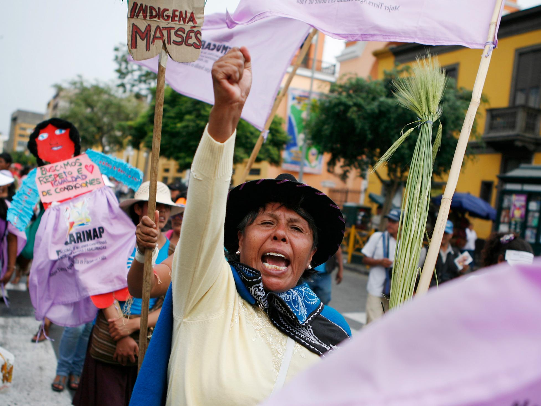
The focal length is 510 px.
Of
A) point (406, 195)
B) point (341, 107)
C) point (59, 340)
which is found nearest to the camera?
point (406, 195)

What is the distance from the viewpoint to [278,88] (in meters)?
3.25

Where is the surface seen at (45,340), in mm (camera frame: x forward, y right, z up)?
(5712, -2489, -1525)

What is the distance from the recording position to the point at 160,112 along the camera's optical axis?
187 centimetres

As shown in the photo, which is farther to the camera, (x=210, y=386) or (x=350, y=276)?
(x=350, y=276)

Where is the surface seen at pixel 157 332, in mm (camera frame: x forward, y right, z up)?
(1685, -371, -424)

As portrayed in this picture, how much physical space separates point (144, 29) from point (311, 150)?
3133 cm

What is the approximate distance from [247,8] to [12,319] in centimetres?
538

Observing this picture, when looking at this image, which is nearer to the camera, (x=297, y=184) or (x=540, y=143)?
(x=297, y=184)

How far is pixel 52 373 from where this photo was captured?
4.81 meters

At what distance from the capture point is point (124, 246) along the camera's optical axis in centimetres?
344

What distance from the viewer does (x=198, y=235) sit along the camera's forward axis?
4.76 ft

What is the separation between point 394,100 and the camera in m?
14.0

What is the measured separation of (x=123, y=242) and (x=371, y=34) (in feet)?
6.84

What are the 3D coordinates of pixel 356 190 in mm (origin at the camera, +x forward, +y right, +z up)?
(26491, 4445, 621)

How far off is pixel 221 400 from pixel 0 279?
4.60 metres

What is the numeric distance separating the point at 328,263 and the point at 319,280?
22 centimetres

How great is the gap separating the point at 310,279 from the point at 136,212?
6.20 ft

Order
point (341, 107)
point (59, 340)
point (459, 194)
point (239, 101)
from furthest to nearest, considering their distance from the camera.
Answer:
point (341, 107), point (459, 194), point (59, 340), point (239, 101)

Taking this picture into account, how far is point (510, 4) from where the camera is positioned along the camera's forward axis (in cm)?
2502

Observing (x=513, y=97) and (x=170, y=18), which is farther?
(x=513, y=97)

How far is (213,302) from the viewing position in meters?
1.58

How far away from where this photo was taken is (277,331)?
1.69m
